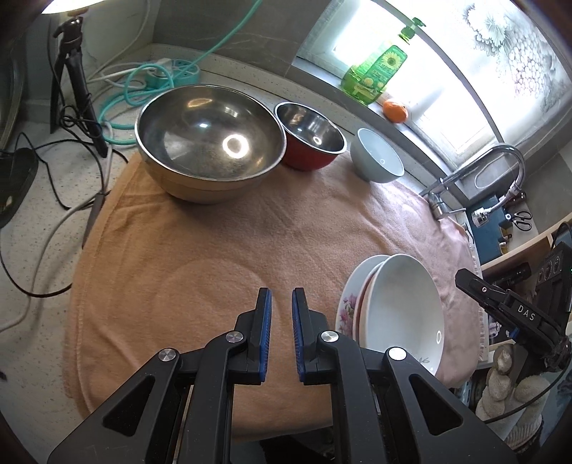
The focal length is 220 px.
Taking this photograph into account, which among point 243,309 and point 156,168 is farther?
point 243,309

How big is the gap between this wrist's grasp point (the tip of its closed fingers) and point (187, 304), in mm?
94

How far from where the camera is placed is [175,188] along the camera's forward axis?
162 mm

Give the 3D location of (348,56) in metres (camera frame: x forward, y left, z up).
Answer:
(0.427, -0.180, 0.490)

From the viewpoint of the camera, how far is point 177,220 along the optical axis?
0.651ft

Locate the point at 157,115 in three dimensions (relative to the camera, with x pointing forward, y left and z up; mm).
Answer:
(166, 122, 120)

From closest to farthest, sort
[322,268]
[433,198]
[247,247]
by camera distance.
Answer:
[247,247]
[322,268]
[433,198]

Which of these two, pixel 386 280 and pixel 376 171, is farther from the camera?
pixel 376 171

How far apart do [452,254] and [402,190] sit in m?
0.221

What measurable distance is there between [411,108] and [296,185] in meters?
0.562

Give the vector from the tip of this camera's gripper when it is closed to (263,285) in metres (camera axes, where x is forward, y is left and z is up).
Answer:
(0.080, 0.018, -0.012)

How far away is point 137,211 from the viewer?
0.181 metres

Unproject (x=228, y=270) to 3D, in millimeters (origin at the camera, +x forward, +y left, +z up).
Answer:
(202, 50, -31)

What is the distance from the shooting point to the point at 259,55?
0.364 m

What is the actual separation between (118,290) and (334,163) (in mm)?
348

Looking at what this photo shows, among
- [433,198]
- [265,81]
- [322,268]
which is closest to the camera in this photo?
[322,268]

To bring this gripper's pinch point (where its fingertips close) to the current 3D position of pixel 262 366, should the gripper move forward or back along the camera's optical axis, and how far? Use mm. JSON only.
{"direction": "back", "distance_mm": 62}

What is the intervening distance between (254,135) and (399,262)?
227mm

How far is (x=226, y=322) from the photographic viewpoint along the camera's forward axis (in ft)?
0.593

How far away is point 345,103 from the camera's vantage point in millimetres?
449

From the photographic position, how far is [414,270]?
25.6cm

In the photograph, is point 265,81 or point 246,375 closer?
point 246,375

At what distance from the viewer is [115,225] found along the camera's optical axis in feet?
0.537

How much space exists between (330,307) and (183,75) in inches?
18.19

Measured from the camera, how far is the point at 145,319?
0.493 feet

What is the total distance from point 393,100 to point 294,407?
66.4cm

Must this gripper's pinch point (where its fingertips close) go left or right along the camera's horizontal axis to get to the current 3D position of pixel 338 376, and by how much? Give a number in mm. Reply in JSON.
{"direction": "right", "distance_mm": 18}
